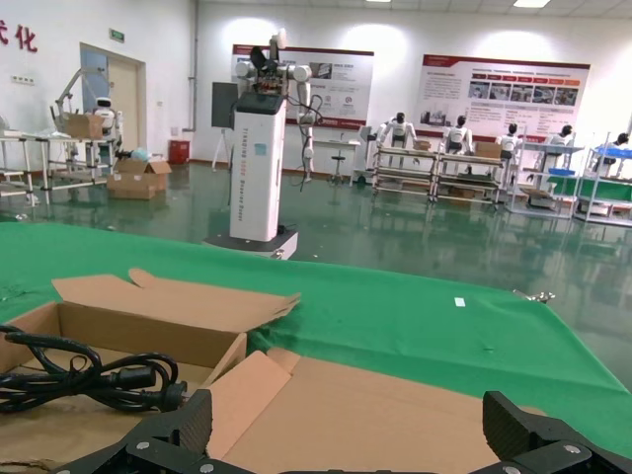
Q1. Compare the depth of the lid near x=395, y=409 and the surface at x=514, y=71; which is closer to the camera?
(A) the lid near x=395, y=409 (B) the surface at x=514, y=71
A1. (A) the lid near x=395, y=409

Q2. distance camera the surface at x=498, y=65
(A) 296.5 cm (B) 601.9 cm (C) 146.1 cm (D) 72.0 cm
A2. (B) 601.9 cm

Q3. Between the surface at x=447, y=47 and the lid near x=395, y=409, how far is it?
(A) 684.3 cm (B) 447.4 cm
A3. (A) 684.3 cm

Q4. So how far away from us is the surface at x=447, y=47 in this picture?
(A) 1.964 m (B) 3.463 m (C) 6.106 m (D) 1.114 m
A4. (C) 6.106 m

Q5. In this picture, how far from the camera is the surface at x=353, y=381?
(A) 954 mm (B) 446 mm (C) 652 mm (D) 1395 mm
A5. (B) 446 mm

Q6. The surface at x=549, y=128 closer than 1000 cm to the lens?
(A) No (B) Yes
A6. (B) Yes

